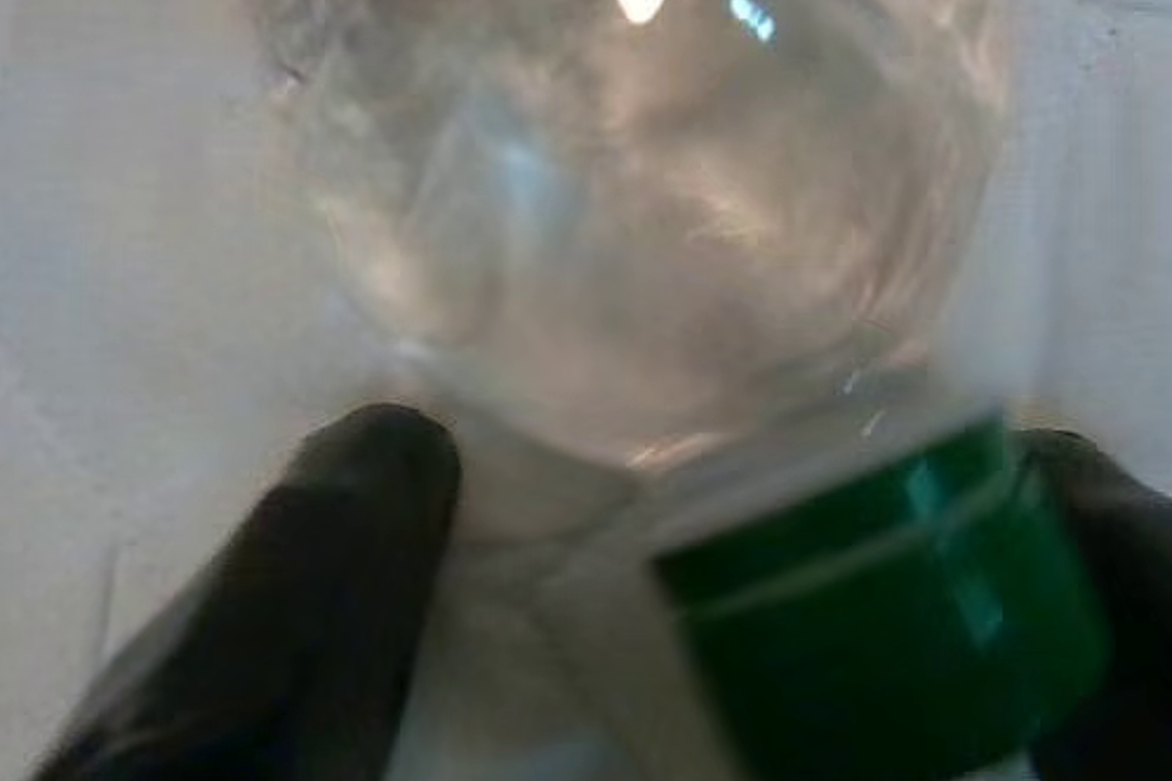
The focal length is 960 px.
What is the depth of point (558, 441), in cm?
9.9
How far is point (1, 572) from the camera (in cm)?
10.2
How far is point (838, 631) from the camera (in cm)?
6.3
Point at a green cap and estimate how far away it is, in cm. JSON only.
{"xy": [895, 629], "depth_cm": 6.3}
